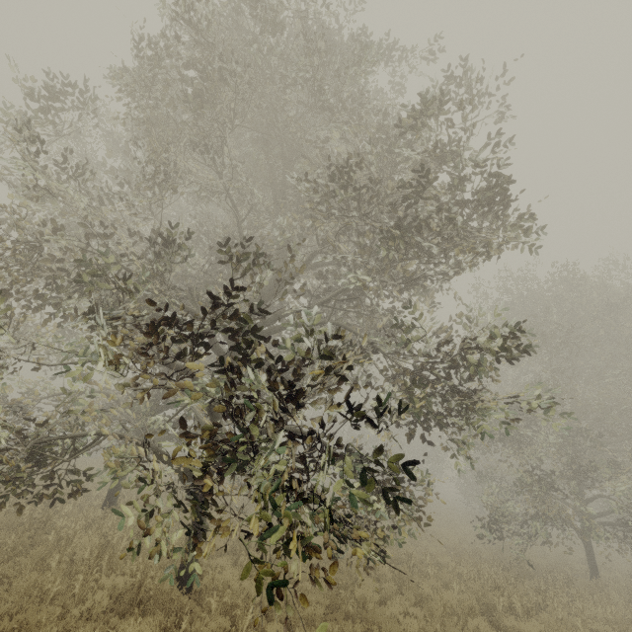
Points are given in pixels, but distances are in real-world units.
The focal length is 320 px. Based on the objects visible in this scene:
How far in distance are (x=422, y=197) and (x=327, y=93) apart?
4.28 m

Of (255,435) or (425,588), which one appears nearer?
(255,435)

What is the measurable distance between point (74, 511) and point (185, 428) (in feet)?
32.0

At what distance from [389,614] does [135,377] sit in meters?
8.05

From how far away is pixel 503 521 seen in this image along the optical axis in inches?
525

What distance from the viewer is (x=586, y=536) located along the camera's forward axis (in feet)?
40.4

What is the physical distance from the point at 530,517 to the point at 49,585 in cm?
1626

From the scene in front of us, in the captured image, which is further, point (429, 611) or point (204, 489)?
point (429, 611)

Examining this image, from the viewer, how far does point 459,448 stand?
7.12m

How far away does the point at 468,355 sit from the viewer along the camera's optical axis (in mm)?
5586

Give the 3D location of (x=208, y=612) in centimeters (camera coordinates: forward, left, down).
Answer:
(609, 206, 572)

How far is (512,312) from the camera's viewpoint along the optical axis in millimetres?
17219

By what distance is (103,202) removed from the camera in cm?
858

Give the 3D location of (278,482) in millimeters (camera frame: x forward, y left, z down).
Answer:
(2367, 277, 1246)

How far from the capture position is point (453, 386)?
22.1 ft

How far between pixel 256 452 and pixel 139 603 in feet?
15.8

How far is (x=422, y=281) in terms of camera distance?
29.5 feet

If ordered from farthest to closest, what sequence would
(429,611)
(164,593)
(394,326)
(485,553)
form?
1. (485,553)
2. (429,611)
3. (164,593)
4. (394,326)

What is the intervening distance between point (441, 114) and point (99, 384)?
848 cm

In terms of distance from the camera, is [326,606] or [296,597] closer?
[296,597]

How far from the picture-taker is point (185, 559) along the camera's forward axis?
14.3 feet

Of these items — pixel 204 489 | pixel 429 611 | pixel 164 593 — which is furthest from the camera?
pixel 429 611

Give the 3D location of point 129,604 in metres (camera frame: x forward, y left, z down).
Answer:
(5.87, 3.46, 5.36)
